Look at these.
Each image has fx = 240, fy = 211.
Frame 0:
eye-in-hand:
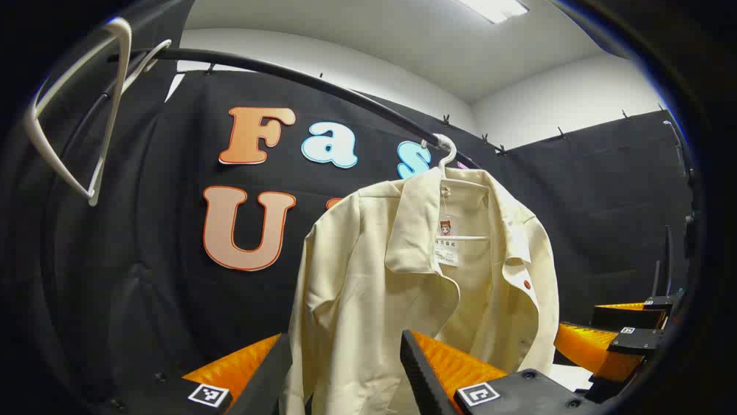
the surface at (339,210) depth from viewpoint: 13.6 inches
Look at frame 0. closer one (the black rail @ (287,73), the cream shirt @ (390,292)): The black rail
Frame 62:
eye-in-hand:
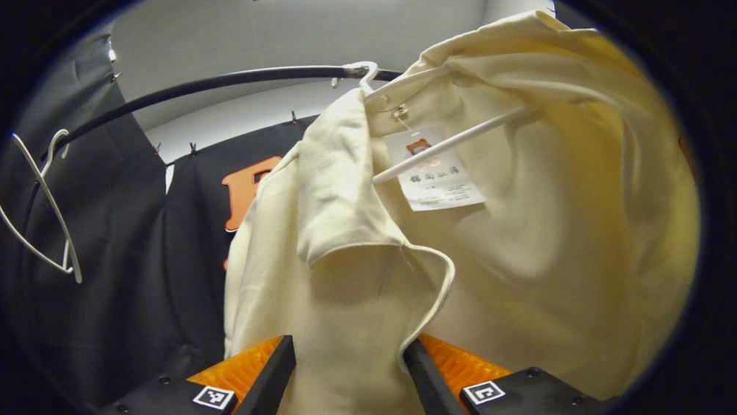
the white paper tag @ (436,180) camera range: 7.0 inches
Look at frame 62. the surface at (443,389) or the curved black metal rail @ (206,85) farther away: The curved black metal rail @ (206,85)
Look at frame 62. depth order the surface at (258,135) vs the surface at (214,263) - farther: The surface at (258,135)
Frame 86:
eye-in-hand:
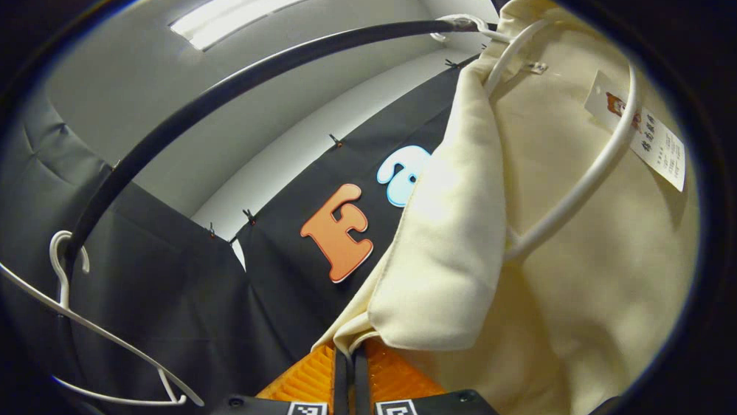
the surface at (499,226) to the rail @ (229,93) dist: 8.3 inches
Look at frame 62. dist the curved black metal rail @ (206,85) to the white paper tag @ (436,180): 11.1 inches
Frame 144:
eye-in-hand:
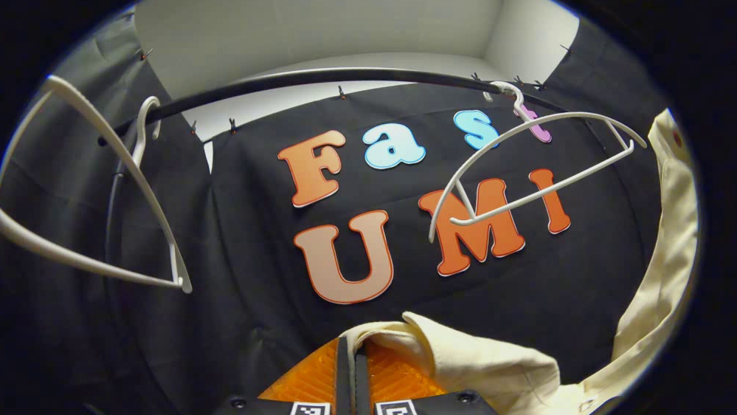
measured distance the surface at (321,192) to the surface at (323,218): 4.7 inches
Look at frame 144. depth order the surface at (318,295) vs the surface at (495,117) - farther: The surface at (495,117)
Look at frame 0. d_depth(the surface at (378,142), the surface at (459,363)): 38.1 inches
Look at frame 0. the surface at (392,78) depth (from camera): 76.3 inches
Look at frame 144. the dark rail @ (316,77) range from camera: 8.7 inches
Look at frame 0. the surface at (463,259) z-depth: 13.7 inches
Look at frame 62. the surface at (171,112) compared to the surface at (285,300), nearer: The surface at (285,300)
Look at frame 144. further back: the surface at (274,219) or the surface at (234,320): The surface at (274,219)
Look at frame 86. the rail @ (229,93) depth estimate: 5.2 inches
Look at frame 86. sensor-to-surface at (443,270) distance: 4.7 inches
